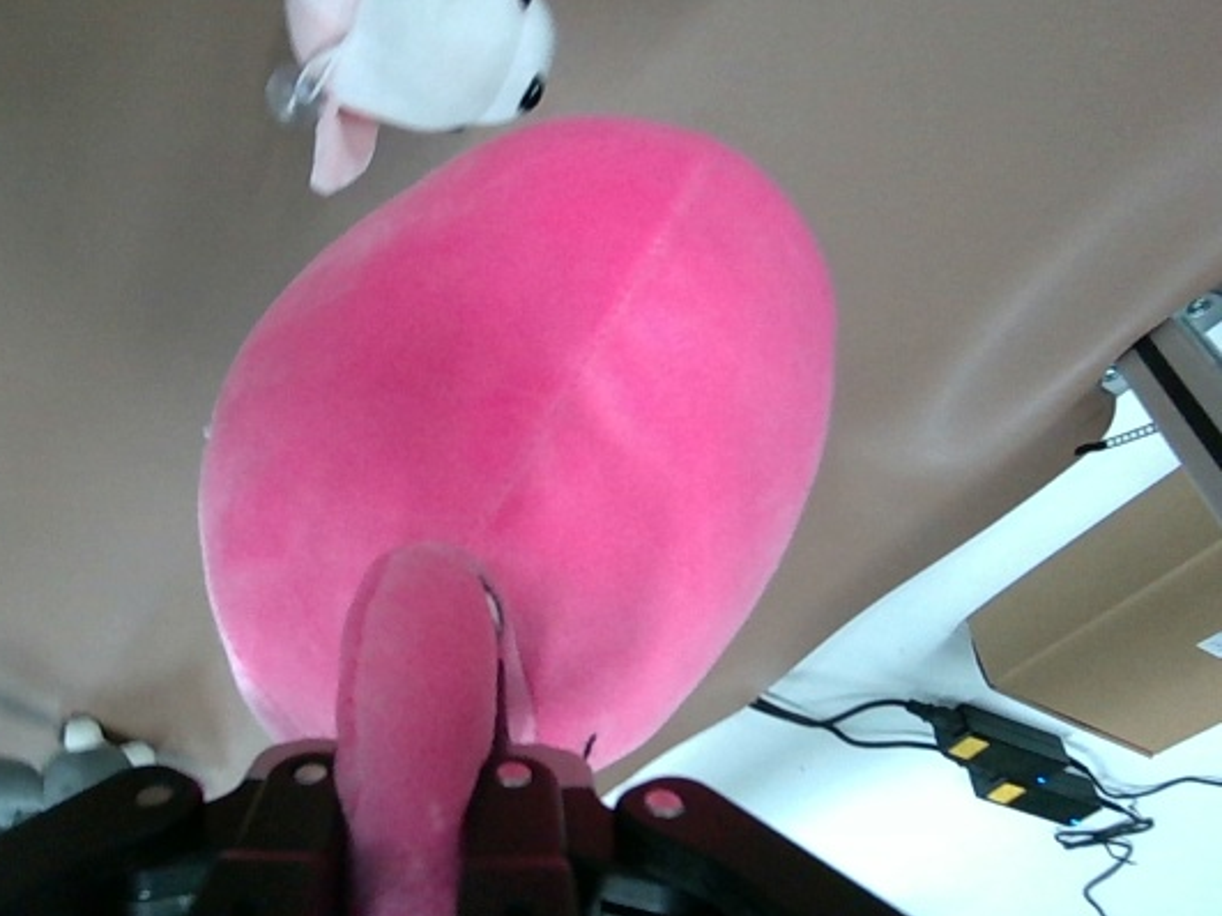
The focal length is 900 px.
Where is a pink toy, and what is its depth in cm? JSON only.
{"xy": [544, 387], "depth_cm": 16.8}
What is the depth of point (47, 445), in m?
0.743
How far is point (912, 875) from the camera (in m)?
1.009
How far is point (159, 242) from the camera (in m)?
0.593
